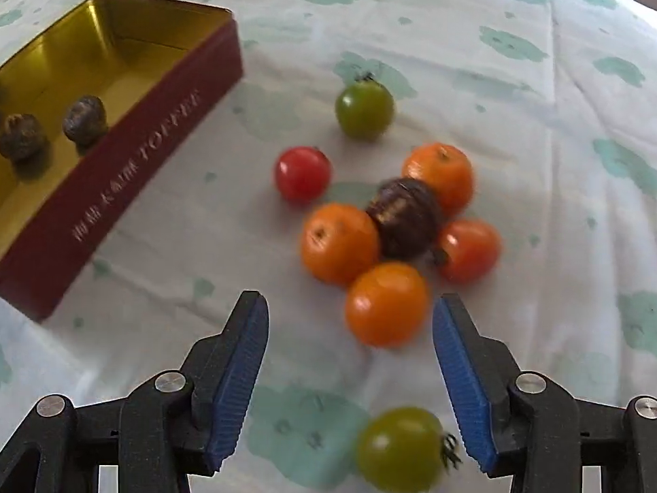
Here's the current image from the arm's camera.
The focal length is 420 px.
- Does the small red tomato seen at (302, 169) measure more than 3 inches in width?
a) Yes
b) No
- b)
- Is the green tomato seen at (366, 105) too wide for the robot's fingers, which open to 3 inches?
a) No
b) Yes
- a)
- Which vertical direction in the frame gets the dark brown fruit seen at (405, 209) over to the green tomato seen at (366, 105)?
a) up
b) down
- a)
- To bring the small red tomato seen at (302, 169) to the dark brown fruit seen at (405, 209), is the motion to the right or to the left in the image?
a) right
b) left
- a)
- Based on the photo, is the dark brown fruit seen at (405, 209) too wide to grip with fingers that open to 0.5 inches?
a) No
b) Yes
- b)
